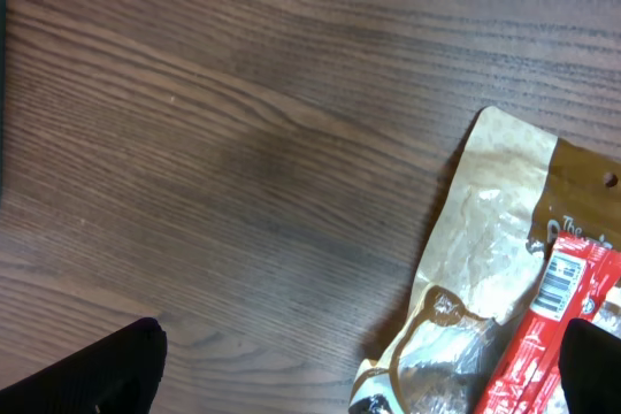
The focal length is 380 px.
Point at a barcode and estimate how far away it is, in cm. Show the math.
Location: (564, 271)
Opposite edges: (545, 316), (570, 255)
Apparent size = √((570 − 545)² + (316 − 255)²) = 66 px
Real size ≈ 3.3 cm
Distance from the camera = focal length × real size ÷ apparent size = 380 × 3.3 ÷ 66 = 19.0 cm
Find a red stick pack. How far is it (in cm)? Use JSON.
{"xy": [587, 268], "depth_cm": 17.6}
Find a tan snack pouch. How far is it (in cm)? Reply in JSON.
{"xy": [535, 188], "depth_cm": 19.4}
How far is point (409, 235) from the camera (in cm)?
21.9
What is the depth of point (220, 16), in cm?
19.7
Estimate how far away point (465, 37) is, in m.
0.189
